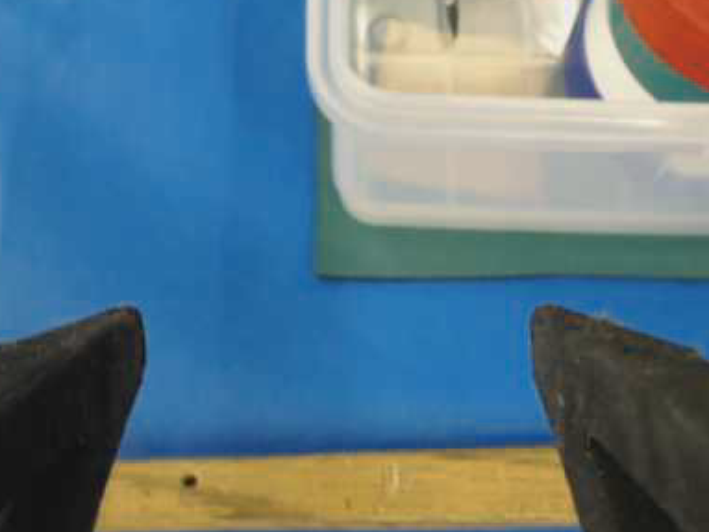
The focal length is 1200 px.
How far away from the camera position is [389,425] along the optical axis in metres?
0.310

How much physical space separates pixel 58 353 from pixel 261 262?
197 mm

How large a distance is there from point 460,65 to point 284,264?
0.080 m

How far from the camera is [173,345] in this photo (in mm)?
318

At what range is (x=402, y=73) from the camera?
350 millimetres

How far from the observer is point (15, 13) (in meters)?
0.356

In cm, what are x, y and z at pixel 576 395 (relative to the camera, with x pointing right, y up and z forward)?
(2.6, -1.5, 14.0)

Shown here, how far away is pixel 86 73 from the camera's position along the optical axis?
0.349 m

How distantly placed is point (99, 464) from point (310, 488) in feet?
0.496

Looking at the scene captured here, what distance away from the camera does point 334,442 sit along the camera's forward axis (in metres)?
0.309

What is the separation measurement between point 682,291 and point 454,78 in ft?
0.290

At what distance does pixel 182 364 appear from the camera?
316 millimetres

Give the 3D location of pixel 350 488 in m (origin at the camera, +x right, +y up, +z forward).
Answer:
(-0.001, -0.054, 0.292)

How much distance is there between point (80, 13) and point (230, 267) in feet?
0.307

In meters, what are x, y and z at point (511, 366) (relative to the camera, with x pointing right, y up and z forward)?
(0.042, -0.026, 0.318)

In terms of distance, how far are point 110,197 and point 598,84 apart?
13.6 centimetres

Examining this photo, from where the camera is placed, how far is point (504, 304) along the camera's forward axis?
0.325 meters

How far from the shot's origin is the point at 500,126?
0.853 ft
